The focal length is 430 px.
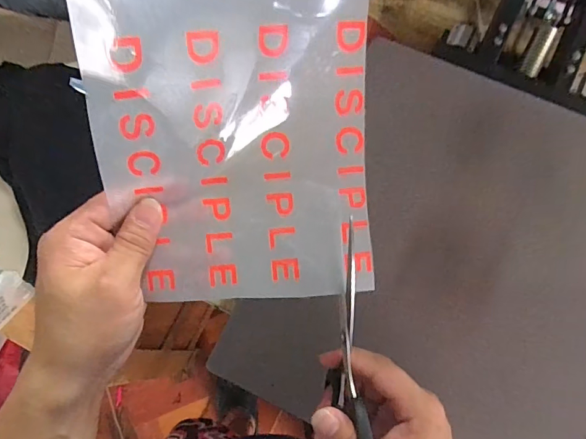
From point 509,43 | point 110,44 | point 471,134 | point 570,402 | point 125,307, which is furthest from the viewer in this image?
point 509,43

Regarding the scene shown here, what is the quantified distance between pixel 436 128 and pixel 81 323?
43.9 cm

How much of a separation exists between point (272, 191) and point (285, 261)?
0.150 ft

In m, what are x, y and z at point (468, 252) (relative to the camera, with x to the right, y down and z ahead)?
(0.195, 0.039, 0.484)

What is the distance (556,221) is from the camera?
491 mm

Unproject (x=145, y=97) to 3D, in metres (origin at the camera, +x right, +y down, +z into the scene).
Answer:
(-0.077, -0.062, 0.228)

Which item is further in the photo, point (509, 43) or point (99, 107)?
point (509, 43)

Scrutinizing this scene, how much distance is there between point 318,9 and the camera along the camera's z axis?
0.818 ft

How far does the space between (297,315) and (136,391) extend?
3.404 feet

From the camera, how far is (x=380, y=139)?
1.696ft

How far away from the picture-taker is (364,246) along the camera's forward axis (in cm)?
27.9

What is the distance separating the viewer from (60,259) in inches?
9.12

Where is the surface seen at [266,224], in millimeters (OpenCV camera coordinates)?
(-18, 4, 274)

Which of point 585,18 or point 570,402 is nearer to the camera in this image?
point 570,402

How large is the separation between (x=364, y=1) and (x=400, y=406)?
0.810ft

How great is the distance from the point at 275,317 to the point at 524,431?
0.930 feet

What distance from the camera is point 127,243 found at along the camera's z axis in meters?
0.246

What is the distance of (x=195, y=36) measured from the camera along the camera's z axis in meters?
0.225

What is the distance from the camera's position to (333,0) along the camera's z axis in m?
0.249

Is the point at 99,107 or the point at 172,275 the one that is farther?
the point at 172,275

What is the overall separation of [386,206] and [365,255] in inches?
9.31

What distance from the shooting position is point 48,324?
0.734ft

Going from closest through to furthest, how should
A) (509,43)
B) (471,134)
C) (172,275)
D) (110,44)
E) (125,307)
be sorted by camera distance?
1. (110,44)
2. (125,307)
3. (172,275)
4. (471,134)
5. (509,43)
